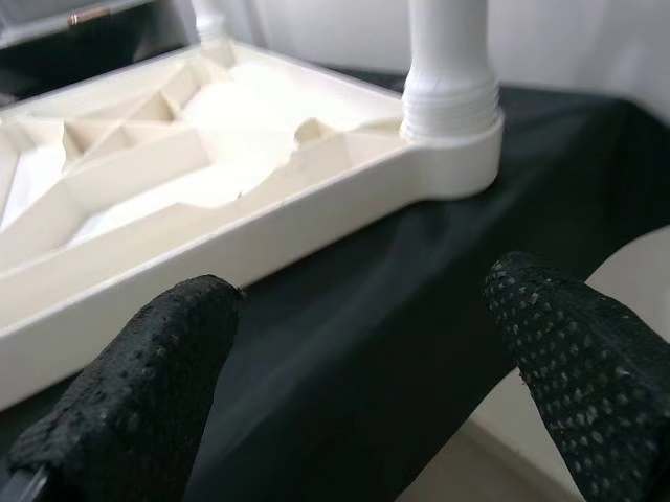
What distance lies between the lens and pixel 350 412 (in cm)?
18.1

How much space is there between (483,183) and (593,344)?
0.179 meters

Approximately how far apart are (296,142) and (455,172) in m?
0.121

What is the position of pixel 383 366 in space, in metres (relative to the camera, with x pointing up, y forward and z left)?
(-0.052, 0.189, -0.020)

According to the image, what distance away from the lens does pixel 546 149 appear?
259 mm

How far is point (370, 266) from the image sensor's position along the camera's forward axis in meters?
0.207

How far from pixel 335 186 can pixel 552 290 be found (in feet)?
0.453

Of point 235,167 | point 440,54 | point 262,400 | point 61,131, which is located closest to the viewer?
point 262,400

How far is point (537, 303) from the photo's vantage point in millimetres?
81

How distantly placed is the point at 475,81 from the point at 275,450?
0.190 m

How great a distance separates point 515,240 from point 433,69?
3.93 inches

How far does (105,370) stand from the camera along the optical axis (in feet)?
0.201

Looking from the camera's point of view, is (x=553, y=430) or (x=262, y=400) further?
(x=262, y=400)

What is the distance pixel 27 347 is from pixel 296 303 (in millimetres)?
111

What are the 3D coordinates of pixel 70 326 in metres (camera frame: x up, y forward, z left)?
(-0.032, 0.179, 0.112)

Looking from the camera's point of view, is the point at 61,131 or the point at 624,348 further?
the point at 61,131

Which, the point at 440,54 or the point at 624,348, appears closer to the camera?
the point at 624,348

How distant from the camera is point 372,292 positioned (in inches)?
7.71

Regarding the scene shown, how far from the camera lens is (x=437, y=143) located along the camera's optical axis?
0.717ft

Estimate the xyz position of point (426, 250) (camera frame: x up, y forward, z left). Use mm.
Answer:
(-1, 210, -43)

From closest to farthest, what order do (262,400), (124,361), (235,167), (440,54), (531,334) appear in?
(124,361), (531,334), (262,400), (440,54), (235,167)

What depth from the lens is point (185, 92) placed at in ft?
1.473

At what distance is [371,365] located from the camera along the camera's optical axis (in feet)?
0.607
